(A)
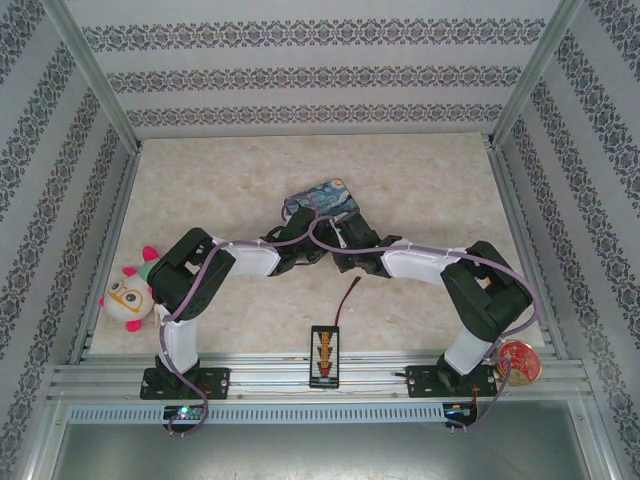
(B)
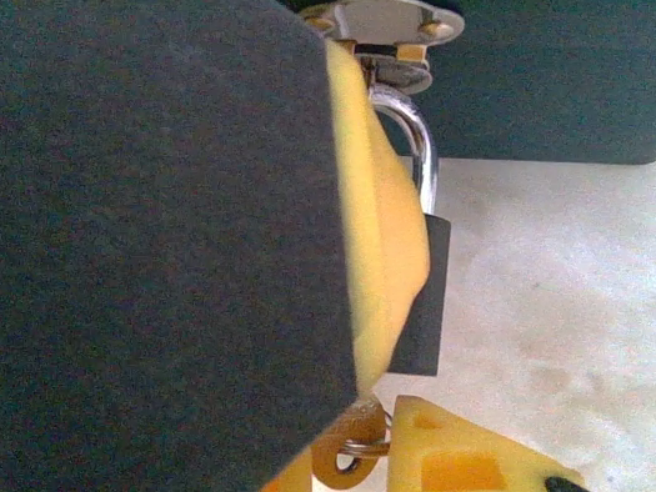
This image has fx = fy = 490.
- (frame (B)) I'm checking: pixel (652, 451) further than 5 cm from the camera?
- yes
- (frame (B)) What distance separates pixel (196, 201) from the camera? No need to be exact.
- 4 cm
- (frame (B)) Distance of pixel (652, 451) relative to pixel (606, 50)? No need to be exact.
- 10 cm
